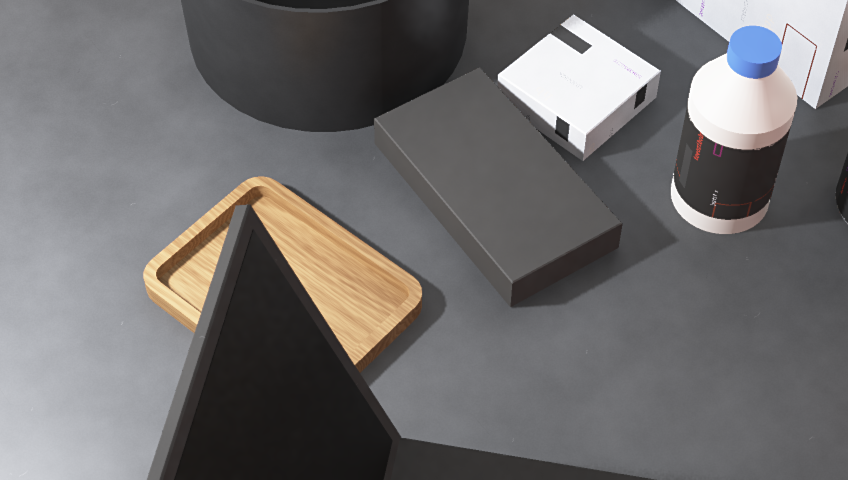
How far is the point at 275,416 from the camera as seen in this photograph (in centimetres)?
79.6

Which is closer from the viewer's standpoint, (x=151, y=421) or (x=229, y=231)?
(x=229, y=231)

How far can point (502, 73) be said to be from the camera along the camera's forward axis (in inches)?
42.66

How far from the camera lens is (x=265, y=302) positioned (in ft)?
2.603

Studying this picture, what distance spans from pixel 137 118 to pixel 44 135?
0.062 metres

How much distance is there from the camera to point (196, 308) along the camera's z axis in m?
1.000

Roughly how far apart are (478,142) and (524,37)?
0.126 m

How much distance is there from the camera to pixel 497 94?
3.522 ft

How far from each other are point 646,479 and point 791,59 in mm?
331

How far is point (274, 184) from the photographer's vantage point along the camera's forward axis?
1.045 metres

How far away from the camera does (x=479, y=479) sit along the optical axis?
36.24 inches

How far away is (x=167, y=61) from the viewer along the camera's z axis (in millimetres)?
1127

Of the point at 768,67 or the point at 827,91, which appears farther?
the point at 827,91

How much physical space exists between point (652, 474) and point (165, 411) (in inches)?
11.22

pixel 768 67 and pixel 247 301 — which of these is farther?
pixel 768 67

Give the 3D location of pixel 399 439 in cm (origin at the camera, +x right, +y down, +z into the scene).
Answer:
(-1.4, 11.4, 93.6)

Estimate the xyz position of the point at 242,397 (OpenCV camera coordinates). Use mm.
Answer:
(-85, 74, 766)

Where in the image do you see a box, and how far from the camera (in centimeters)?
(497, 185), 102.8 centimeters
